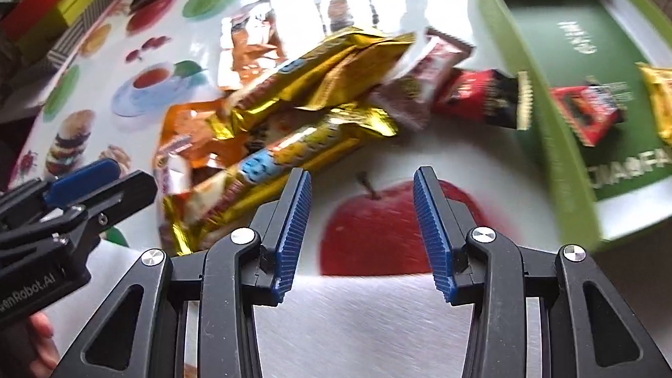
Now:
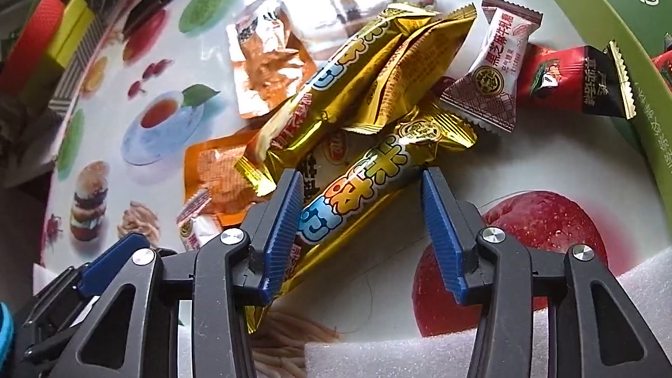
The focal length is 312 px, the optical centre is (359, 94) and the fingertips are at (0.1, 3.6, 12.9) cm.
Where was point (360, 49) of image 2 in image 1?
[320, 50]
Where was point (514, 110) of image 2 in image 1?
[427, 112]
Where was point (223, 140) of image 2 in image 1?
[200, 104]
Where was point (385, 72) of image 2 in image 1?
[334, 70]
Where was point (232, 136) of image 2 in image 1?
[208, 102]
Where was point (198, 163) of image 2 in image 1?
[175, 118]
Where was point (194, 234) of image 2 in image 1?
[167, 166]
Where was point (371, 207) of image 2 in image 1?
[304, 163]
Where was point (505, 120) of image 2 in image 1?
[418, 118]
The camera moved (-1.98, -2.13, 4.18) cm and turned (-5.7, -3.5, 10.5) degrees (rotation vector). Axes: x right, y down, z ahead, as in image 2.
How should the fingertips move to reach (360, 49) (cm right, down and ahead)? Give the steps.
Same point in image 1: (320, 50)
Lens distortion: small
Corrected for the turn = (320, 50) rotated by (5.7, 3.5, -10.5) degrees = (328, 25)
Shift in x = 328 - 360 = -32 px
Pixels from centre = 328 - 359 = -31 px
Depth = (focal length · move right - pixels from centre · move ahead) / shift = (312 · (-1.98) - (-31) · 4.18) / (-32) = (-617.76 - (-129.58)) / (-32) = -488.18 / (-32) = 15.3 cm
Right of the camera = (x - centre x) · depth / focal length = (360 - 359) · 15.3 / 312 = 0.0 cm
Down from the camera = (y - centre y) · depth / focal length = (49 - 94) · 15.3 / 312 = -2.2 cm
From the fingertips = (right, down, depth) - fingertips = (0.0, -2.2, 15.3) - (0.1, 3.6, 12.9) = (-0.1, -5.8, 2.4) cm
Between the fingers? no
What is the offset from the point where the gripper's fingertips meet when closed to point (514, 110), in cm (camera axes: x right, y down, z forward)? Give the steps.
Same point in image 1: (427, 112)
Lens distortion: too large to triangulate
Depth ≈ 12.2 cm
Right of the camera ≈ 6.7 cm
Down from the camera ≈ 0.7 cm
From the fingertips = (right, down, depth) - fingertips = (6.7, 0.7, 12.2) - (0.1, 3.6, 12.9) = (6.6, -2.9, -0.7) cm
Between the fingers? no
